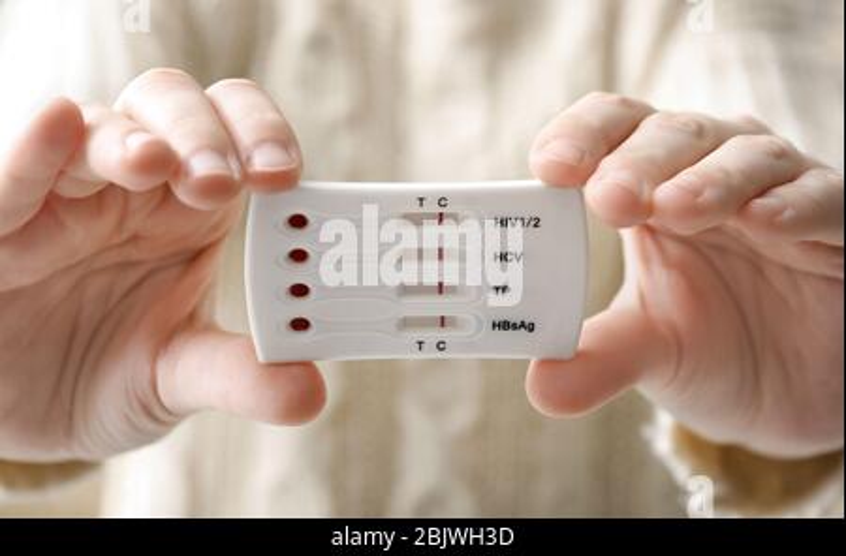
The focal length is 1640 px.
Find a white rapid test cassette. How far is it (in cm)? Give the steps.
Pixel: (416, 271)
Opposite edges: (247, 275), (585, 267)
Size in pixels = sqrt((585 - 247)^2 + (275 - 267)^2) = 338 px
Physical size: about 7.7 cm
Distance = focal length * physical size / size in pixels = 1640 * 7.7 / 338 = 37.4 cm
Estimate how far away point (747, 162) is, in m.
0.395
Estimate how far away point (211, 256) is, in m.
0.446
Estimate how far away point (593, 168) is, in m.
0.378
